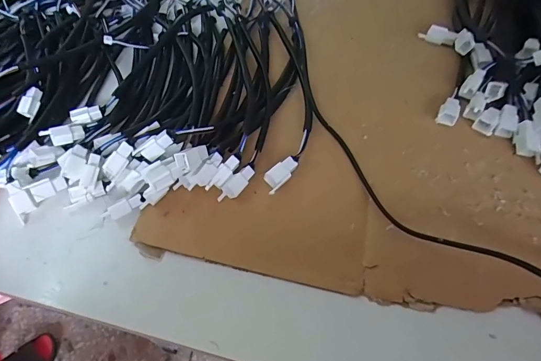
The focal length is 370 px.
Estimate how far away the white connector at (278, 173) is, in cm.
33.0
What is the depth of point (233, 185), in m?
0.323
